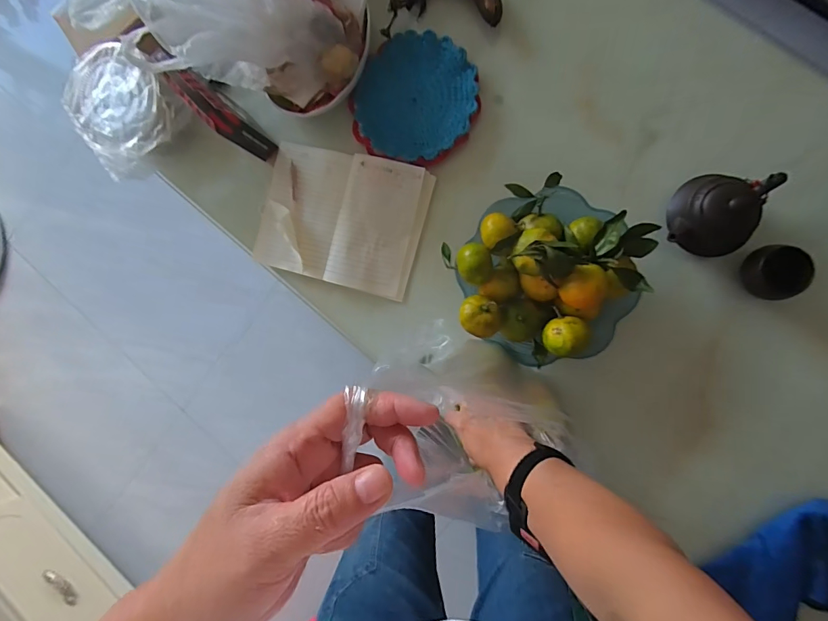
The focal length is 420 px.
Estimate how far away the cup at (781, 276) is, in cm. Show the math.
Edges: (738, 272), (815, 272)
Actual size ≈ 9.7 cm
Apparent size = 815 − 738 = 77 px
Depth = focal length × actual size ÷ apparent size = 420 × 9.7 ÷ 77 = 52.9 cm
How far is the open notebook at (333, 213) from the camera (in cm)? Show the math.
Edges: (266, 195), (420, 237)
Actual size ≈ 24.2 cm
Apparent size = √((420 − 266)² + (237 − 195)²) = 160 px
Depth = focal length × actual size ÷ apparent size = 420 × 24.2 ÷ 160 = 63.5 cm
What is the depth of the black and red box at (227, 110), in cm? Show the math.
Edges: (172, 70), (271, 159)
Actual size ≈ 19.0 cm
Apparent size = √((271 − 172)² + (159 − 70)²) = 133 px
Depth = focal length × actual size ÷ apparent size = 420 × 19.0 ÷ 133 = 60.0 cm
